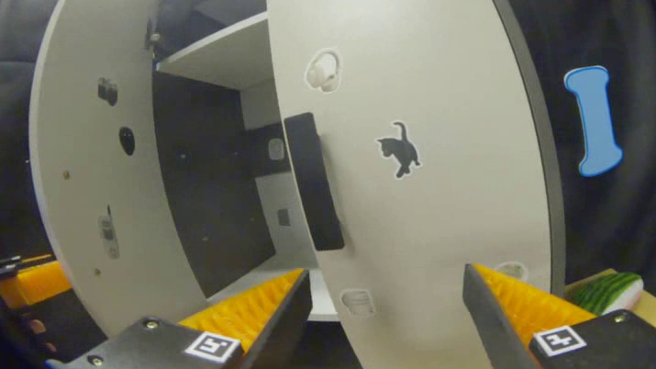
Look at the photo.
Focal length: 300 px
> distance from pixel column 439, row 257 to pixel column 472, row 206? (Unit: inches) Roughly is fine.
3
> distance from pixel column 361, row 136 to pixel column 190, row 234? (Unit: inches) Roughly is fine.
13
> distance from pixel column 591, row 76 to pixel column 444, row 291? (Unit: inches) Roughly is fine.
27
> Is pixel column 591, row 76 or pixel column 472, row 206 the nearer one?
pixel column 472, row 206
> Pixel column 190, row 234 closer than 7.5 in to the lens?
no
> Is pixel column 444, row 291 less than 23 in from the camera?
yes
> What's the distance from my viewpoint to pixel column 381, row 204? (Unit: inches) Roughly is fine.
12
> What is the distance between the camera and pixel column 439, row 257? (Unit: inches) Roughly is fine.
11
